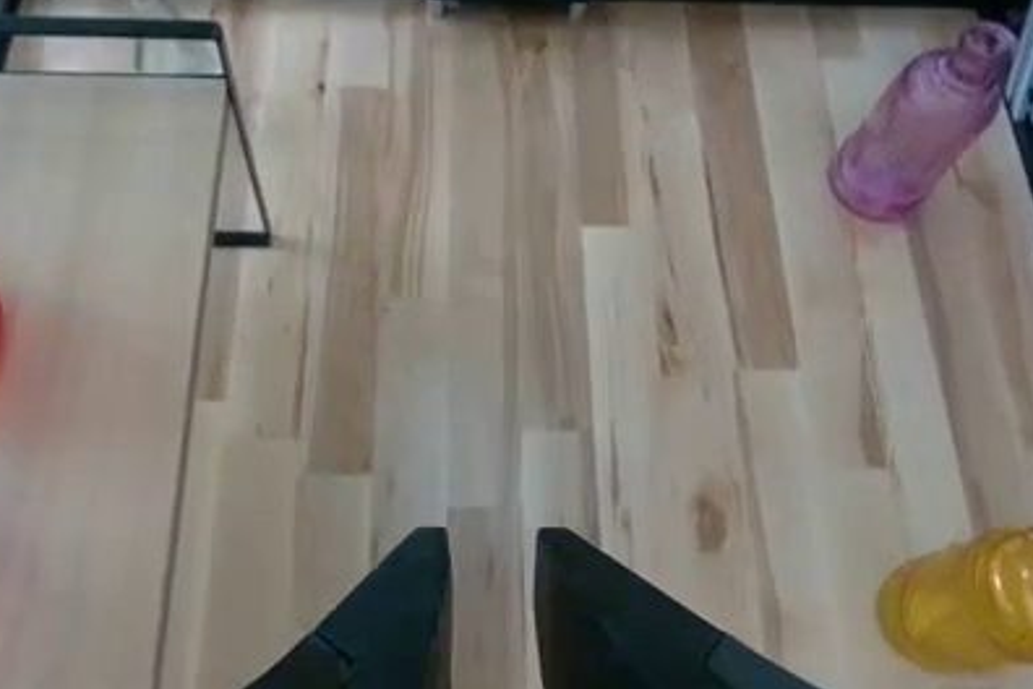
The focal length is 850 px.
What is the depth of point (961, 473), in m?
0.507
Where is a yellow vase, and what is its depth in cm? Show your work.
Pixel: (1021, 596)
Edge pixels: (1002, 530), (1020, 662)
Apparent span = √((1020 − 1002)² + (662 − 530)²) = 133 px
Real span ≈ 6.2 cm
Depth = focal length × real span / apparent span = 850 × 6.2 / 133 = 39.6 cm
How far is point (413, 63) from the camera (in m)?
0.613
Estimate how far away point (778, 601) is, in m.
0.476
